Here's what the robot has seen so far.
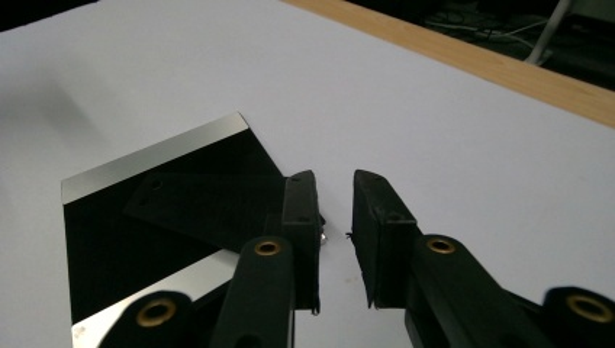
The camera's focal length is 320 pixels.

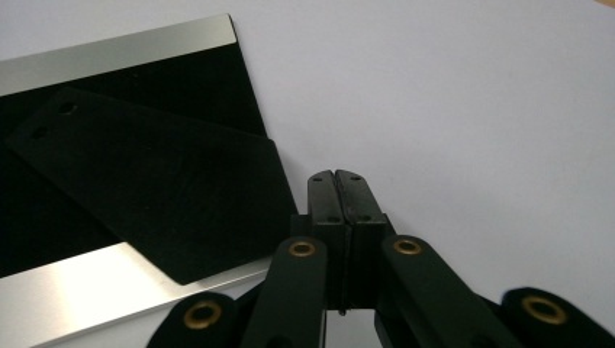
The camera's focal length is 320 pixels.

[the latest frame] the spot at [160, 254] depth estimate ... 12.9 cm.
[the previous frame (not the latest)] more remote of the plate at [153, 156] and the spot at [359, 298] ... The plate at [153, 156].
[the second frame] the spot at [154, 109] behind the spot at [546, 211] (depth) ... 2.5 cm.
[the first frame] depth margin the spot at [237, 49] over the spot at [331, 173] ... 14.1 cm.
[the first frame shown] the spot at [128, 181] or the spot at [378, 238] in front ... The spot at [378, 238].
